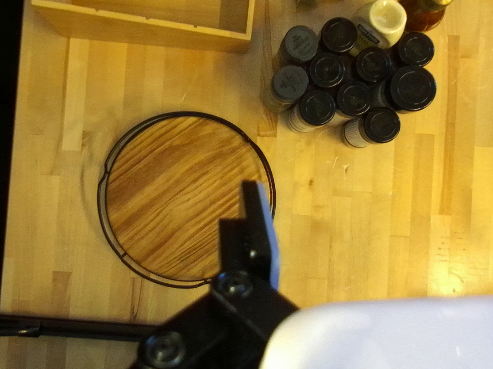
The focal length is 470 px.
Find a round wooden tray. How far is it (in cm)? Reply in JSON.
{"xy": [179, 162], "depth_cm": 64.8}
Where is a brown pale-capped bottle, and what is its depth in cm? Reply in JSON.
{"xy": [424, 0], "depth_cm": 53.6}
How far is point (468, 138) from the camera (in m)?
0.666
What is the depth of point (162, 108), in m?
0.676
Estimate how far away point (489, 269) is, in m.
0.664
